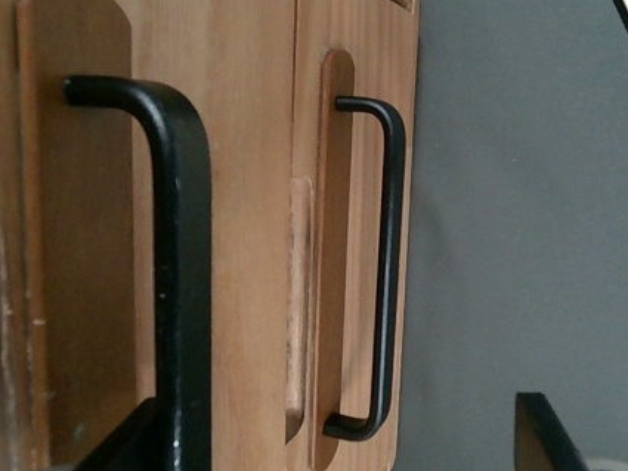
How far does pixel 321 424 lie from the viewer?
29.4 cm

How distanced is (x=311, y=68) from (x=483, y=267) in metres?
0.209

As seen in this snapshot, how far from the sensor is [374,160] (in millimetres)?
316

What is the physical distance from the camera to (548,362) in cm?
37.7

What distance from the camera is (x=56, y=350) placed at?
0.140 metres

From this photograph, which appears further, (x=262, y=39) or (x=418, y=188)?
(x=418, y=188)

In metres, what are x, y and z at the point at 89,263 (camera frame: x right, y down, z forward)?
(-0.055, 0.007, 0.147)

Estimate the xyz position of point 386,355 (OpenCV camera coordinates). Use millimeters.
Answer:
(36, 59, 282)

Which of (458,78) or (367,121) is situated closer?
(367,121)

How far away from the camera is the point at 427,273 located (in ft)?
1.337

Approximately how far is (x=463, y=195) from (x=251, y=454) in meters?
0.227

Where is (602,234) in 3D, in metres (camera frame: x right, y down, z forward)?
(0.184, -0.001, 0.346)

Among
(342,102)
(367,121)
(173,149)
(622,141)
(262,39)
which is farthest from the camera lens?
(622,141)

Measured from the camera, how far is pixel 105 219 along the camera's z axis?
14.9 centimetres

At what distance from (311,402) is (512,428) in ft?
0.625

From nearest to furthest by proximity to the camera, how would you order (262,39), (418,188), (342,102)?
(262,39) → (342,102) → (418,188)

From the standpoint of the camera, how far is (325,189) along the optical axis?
26.5cm

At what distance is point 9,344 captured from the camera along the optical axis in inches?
5.28

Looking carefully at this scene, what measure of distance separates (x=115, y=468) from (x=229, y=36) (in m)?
0.134

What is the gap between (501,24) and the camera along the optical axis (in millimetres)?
352

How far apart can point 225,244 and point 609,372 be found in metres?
0.287

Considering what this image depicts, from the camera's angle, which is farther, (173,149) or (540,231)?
(540,231)
